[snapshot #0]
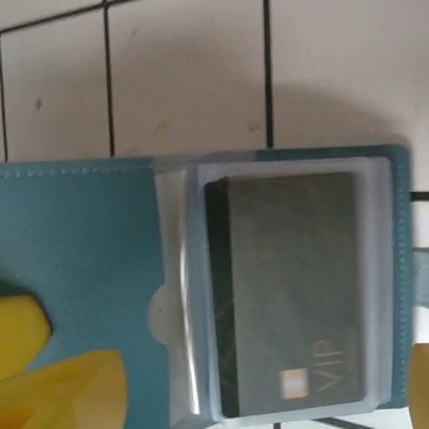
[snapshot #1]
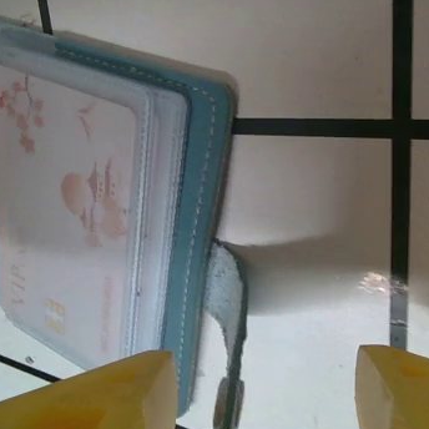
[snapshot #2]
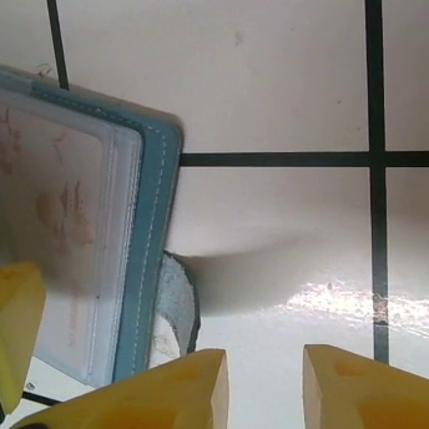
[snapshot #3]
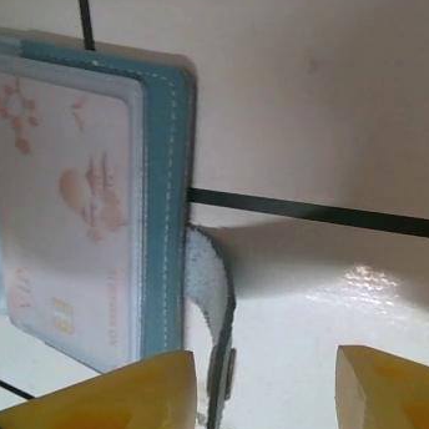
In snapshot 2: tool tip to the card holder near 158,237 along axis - 6.1 centimetres.
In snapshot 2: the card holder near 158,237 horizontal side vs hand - Left.
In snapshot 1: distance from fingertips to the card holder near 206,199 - 4.5 centimetres.
